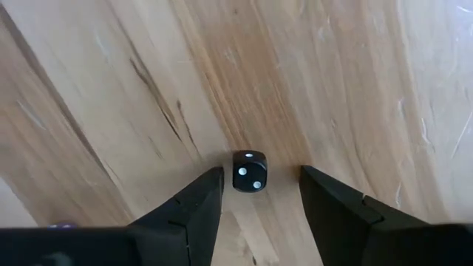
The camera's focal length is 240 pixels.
fingertip move to the dice ... Left: 0.3 in, up: 0.3 in, back: 0.3 in.
